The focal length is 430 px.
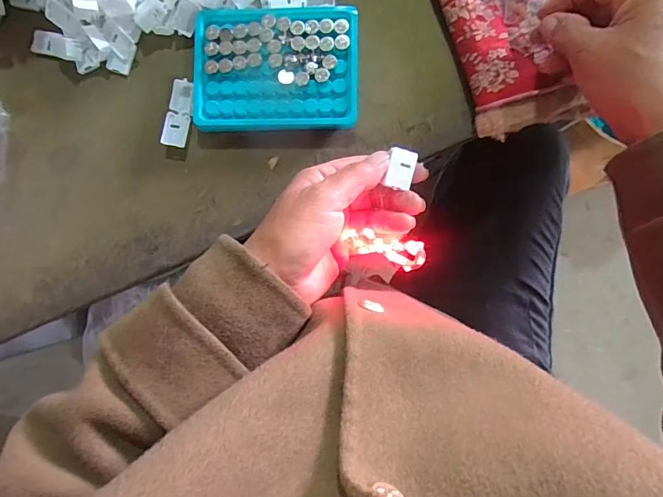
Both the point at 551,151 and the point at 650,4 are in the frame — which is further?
the point at 551,151

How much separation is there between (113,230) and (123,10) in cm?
17.6

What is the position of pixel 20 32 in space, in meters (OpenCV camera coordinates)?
(-0.266, -0.185, 0.358)

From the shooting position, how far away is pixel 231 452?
0.171 m

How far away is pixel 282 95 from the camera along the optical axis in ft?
1.106

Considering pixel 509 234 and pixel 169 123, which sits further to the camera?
pixel 509 234

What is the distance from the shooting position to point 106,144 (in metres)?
0.358

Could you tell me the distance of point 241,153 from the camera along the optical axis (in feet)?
1.156

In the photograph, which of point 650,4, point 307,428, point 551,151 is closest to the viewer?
point 307,428

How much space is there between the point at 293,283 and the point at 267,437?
99mm

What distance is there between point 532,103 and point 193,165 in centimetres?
27.3

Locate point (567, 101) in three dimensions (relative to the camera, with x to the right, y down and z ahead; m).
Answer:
(0.181, -0.113, 0.328)

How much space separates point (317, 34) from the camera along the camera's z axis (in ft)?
1.084

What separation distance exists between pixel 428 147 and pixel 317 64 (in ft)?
0.359

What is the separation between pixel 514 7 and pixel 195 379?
0.352 metres

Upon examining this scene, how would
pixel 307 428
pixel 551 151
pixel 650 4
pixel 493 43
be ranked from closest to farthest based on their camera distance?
pixel 307 428, pixel 650 4, pixel 493 43, pixel 551 151

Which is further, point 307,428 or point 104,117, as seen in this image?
point 104,117

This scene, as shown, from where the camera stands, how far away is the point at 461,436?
0.597ft

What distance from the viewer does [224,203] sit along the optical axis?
0.355 m

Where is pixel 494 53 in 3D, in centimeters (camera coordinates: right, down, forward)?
(12.5, -15.1, 32.8)

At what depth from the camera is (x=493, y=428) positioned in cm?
18.2

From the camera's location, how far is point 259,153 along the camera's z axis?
0.351 metres
